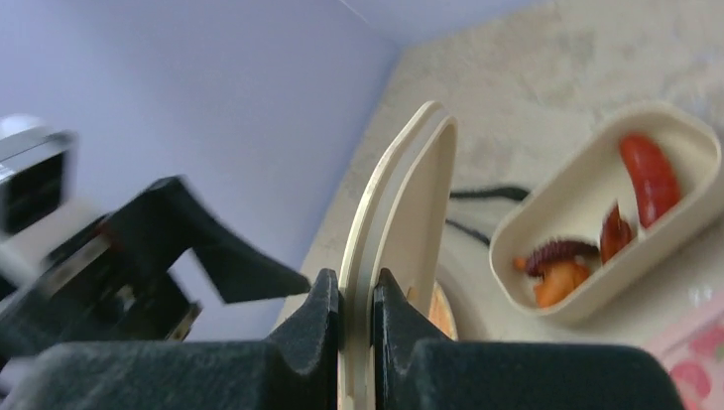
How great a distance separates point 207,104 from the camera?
0.721 metres

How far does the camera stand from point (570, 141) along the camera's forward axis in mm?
436

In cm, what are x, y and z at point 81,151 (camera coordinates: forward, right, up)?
(64.5, -42.3, 8.1)

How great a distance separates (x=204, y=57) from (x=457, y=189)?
473 mm

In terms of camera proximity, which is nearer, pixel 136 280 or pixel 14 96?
pixel 136 280

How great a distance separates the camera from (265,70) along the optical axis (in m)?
0.759

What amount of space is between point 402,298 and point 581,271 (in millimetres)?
301

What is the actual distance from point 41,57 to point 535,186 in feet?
2.255

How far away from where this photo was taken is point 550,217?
40.5 cm

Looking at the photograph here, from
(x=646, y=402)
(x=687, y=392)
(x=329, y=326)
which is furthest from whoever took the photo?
(x=687, y=392)

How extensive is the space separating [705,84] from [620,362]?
0.430 metres

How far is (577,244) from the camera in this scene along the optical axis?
0.350m

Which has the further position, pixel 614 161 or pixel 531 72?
pixel 531 72

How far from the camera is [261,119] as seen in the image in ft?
2.511

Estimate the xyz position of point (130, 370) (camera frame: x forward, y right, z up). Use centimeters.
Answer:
(3.2, -1.7, -1.2)

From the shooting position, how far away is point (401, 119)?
743 mm

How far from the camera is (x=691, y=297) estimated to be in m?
0.297

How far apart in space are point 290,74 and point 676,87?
592 mm

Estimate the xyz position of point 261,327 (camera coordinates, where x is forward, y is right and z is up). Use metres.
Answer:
(0.803, -0.188, -0.227)

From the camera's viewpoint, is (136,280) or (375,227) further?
(136,280)

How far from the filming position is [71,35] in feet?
2.042

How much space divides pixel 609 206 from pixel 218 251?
0.326m

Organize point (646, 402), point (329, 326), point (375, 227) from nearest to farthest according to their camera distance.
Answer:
1. point (646, 402)
2. point (329, 326)
3. point (375, 227)
